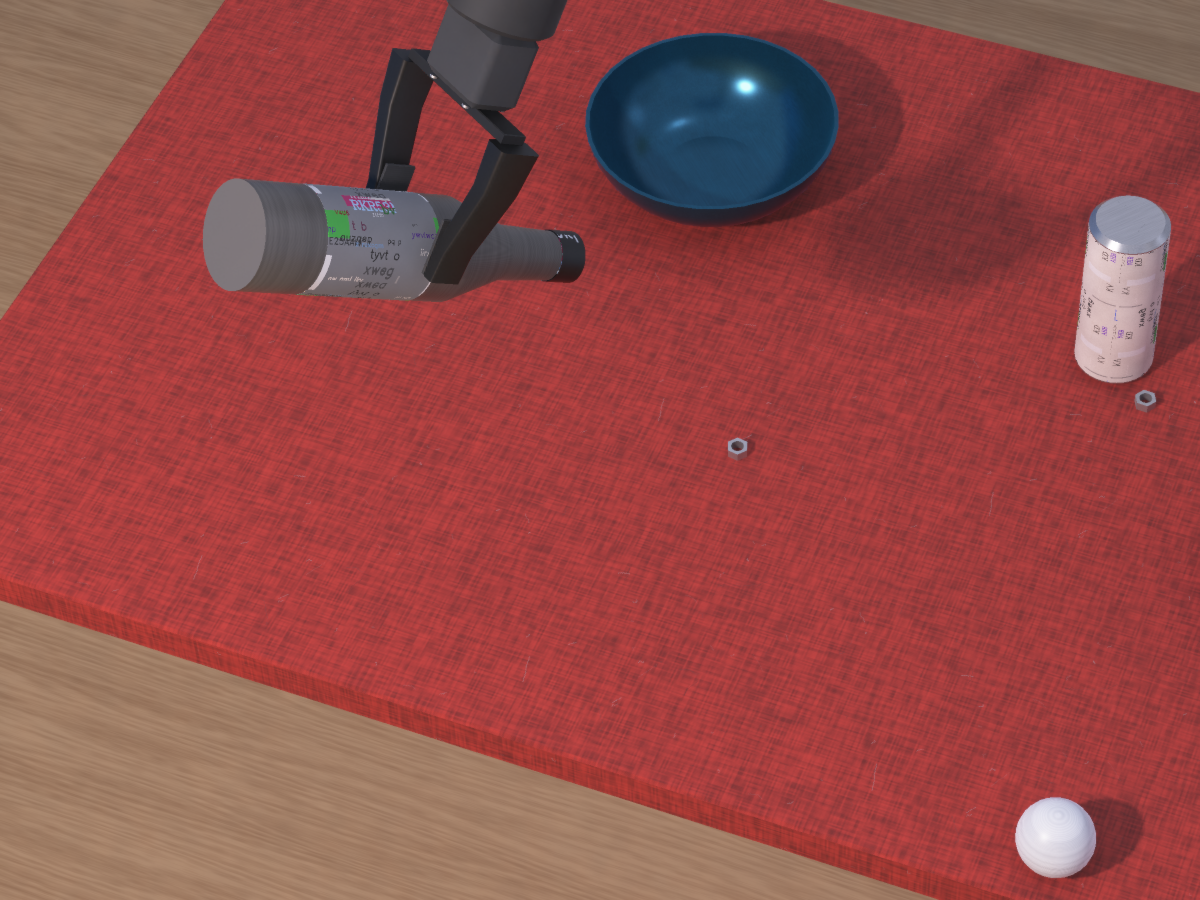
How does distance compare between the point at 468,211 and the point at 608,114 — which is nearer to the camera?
the point at 468,211

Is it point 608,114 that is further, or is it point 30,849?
point 30,849

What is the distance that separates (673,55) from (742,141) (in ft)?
0.262

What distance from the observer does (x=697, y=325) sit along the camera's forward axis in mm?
2310

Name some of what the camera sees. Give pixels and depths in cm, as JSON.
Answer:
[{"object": "nut", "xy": [1143, 405], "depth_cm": 224.1}]

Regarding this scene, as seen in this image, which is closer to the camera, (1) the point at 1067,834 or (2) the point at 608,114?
(1) the point at 1067,834

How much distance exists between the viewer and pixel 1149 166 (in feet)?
7.862

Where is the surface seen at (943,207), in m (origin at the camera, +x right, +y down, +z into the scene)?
(0.244, -0.172, 2.376)

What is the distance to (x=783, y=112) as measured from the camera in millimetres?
2416

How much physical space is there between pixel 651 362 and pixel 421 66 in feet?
1.629

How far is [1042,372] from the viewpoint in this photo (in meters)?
2.272

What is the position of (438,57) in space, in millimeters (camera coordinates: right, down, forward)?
(-87, -212, 1810)

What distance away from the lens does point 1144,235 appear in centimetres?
216.7

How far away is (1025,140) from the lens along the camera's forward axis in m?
2.418

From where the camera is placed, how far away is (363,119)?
245.4 centimetres

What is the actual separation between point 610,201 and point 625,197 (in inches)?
1.84

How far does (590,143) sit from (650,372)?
0.180 meters

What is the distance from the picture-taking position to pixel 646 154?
2412 mm
